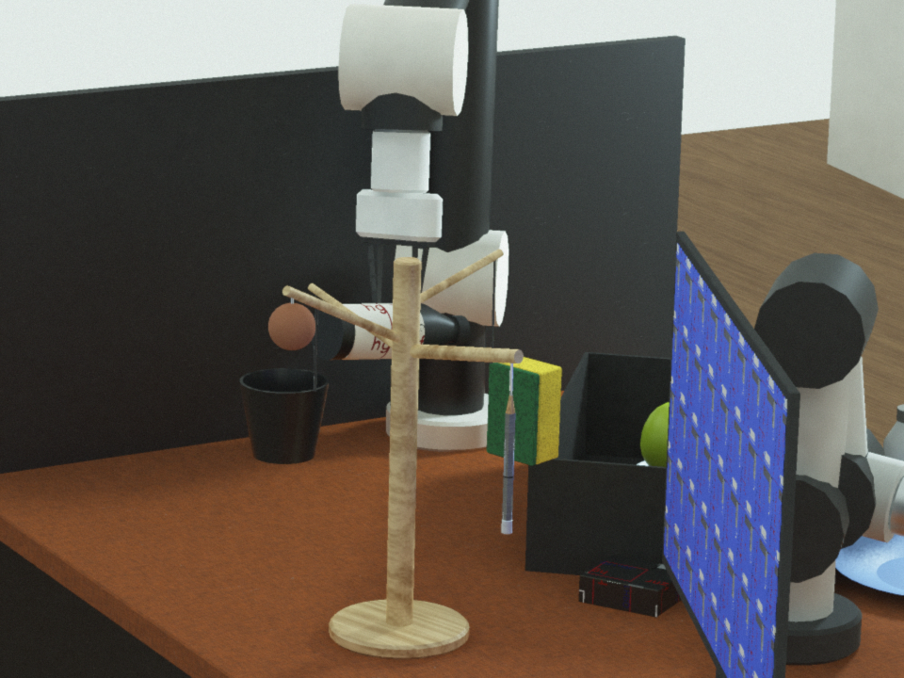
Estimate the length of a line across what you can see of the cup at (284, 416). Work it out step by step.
Real size ≈ 7.4 cm
Edge pixels: (246, 416), (322, 416)
Apparent size = 322 - 246 = 76 px
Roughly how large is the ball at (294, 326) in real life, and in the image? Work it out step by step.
Real size ≈ 4.1 cm
Edge pixels: (268, 326), (314, 326)
Apparent size = 314 - 268 = 46 px
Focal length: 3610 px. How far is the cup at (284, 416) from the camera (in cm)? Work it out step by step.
Depth = focal length * real size / apparent size = 3610 * 7.4 / 76 = 351.5 cm
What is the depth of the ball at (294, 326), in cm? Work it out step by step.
Depth = focal length * real size / apparent size = 3610 * 4.1 / 46 = 321.8 cm
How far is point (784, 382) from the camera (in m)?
2.800
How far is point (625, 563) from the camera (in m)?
3.588
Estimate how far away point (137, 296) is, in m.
3.939
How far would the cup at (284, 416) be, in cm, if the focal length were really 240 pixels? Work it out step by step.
Depth = focal length * real size / apparent size = 240 * 7.4 / 76 = 23.4 cm
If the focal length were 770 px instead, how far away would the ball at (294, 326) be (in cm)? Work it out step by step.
Depth = focal length * real size / apparent size = 770 * 4.1 / 46 = 68.6 cm
